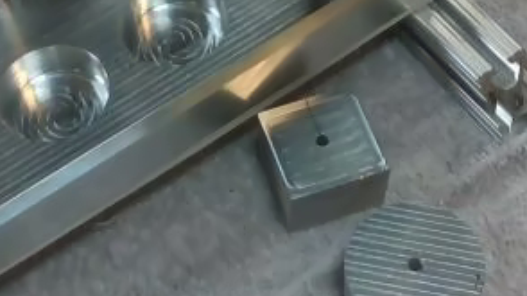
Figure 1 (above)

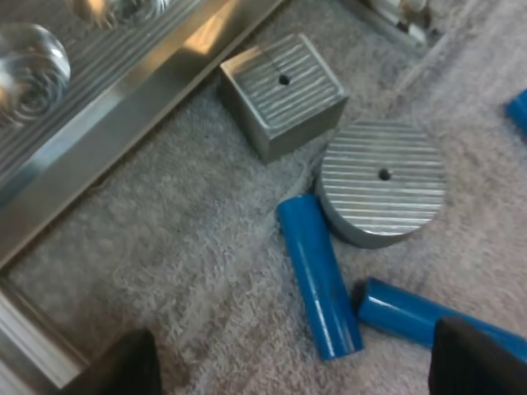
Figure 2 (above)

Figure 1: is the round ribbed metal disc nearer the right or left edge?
right
